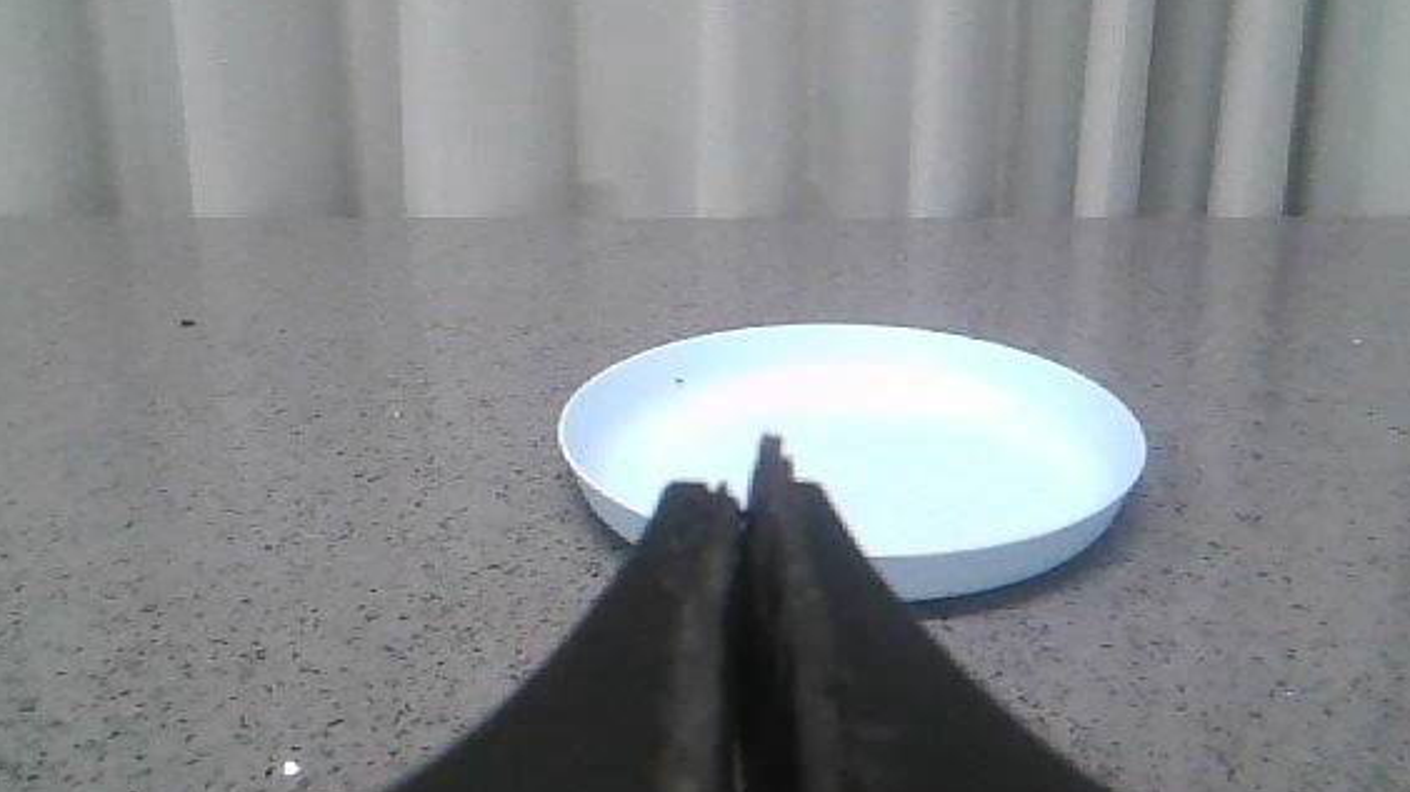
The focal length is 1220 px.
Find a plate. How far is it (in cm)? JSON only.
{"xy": [853, 453], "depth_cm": 42.0}
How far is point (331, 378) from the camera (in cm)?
48.9
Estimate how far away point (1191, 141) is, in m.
0.77
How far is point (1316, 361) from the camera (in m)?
0.51
